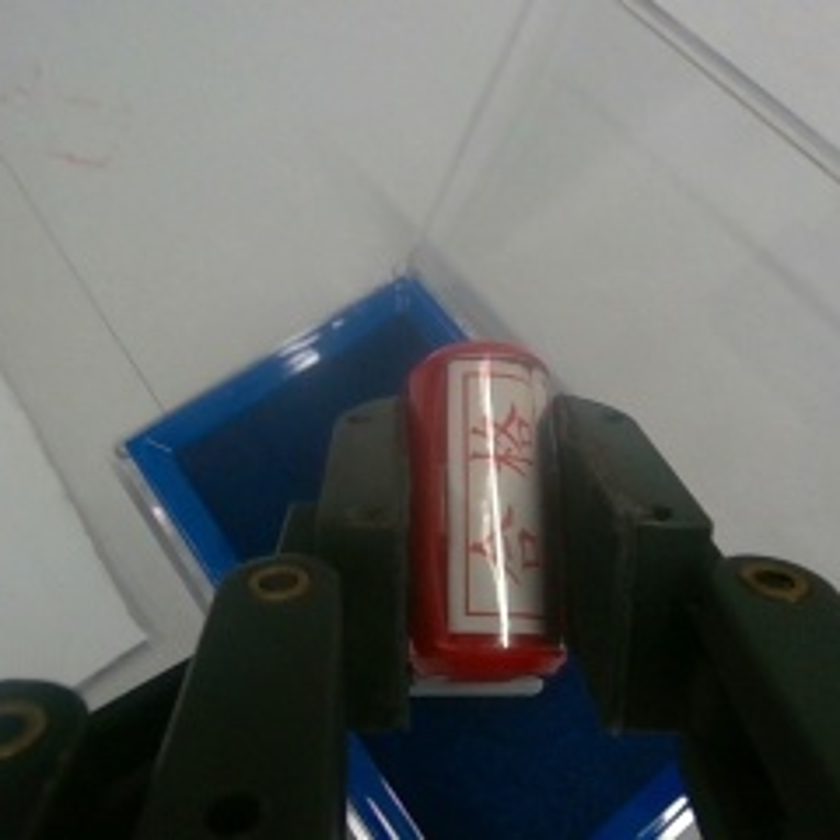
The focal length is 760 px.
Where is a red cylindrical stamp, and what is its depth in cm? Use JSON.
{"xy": [481, 628], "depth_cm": 8.8}
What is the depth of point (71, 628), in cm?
17.0
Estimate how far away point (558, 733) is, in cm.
15.1
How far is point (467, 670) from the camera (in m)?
0.089
